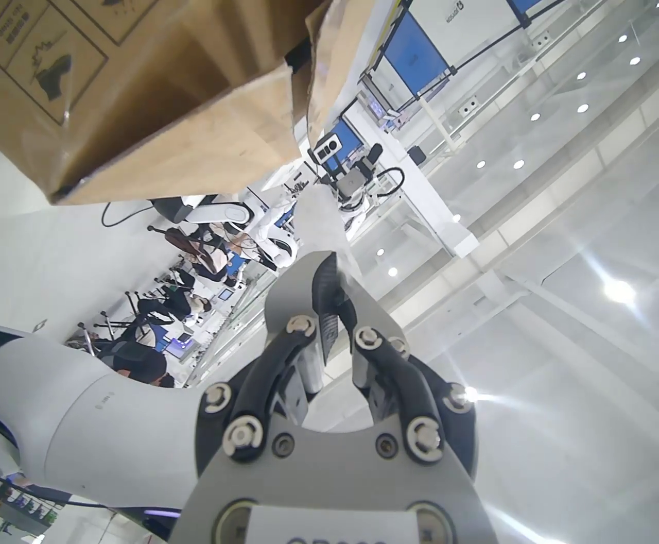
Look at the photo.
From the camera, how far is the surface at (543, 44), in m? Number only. 3.98
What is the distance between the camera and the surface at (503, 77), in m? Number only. 4.57
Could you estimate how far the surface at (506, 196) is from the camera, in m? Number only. 5.12
